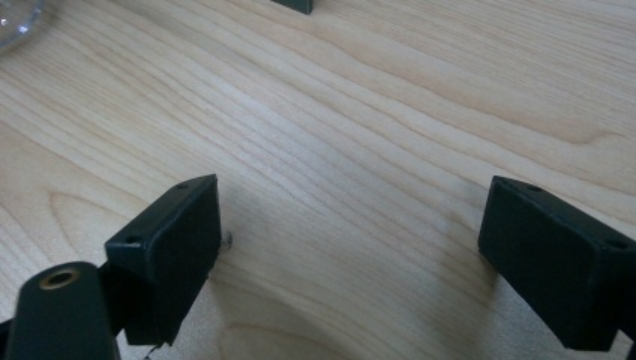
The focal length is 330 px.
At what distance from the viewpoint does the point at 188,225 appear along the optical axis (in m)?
0.07

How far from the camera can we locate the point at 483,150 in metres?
0.12

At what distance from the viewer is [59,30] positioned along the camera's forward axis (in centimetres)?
14.9

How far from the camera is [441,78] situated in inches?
5.25

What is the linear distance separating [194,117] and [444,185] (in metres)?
0.10

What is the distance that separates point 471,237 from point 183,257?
0.09 meters

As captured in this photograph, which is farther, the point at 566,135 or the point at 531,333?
the point at 566,135

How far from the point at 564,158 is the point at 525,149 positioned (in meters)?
0.01

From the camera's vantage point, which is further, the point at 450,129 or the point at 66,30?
the point at 66,30

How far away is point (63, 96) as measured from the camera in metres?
0.13

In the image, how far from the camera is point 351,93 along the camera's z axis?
0.13m

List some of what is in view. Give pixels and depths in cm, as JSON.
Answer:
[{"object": "jar", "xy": [17, 23], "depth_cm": 14.6}]

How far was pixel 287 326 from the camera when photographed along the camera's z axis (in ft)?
0.31

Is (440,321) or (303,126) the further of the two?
(303,126)

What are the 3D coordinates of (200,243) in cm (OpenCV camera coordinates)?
(-2.9, 1.6, 7.9)

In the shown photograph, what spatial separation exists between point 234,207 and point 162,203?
3.6 cm

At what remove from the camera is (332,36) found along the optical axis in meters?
0.14

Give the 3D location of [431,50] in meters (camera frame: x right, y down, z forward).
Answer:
(0.049, -0.056, 0.141)
